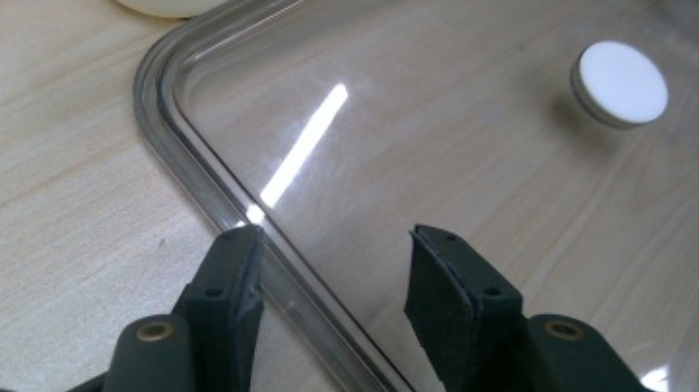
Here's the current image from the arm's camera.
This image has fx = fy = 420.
Q: Where in the image can you see the knob? Don't guess: give N/A if it isn't shown.
A: [618, 82]
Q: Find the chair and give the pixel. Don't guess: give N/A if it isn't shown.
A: N/A
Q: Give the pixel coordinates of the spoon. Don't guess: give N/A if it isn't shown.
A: N/A
